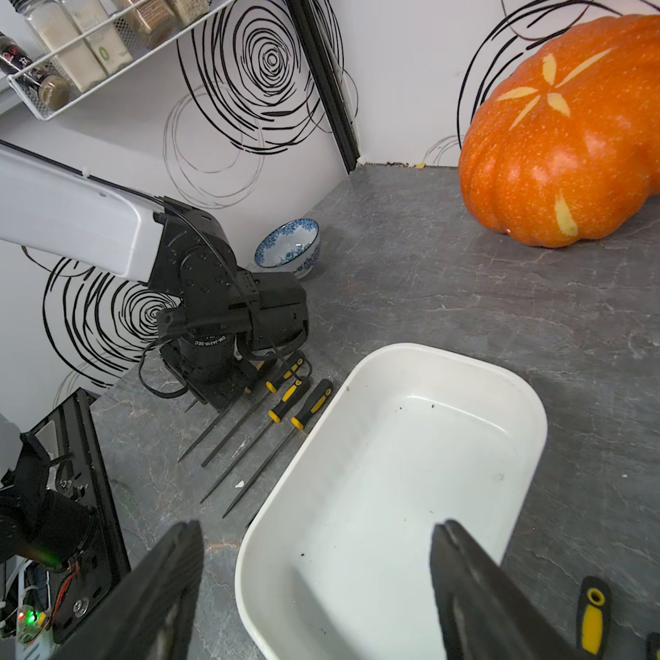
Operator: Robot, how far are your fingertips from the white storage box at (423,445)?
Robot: Approximately 27.0 cm.
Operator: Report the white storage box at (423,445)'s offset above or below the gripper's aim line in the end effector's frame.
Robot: In the tool frame, the vertical correction needed to align with the white storage box at (423,445) is 15.5 cm down.
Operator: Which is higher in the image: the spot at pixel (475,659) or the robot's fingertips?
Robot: The robot's fingertips are higher in the image.
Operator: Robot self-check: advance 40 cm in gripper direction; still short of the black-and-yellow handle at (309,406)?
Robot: no
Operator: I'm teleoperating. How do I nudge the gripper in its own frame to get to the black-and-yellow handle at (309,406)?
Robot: Shift 0.9 cm to the left, 17.0 cm down and 27.1 cm forward.
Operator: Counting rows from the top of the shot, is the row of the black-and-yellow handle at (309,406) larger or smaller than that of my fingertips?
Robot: The row number is smaller for the black-and-yellow handle at (309,406).
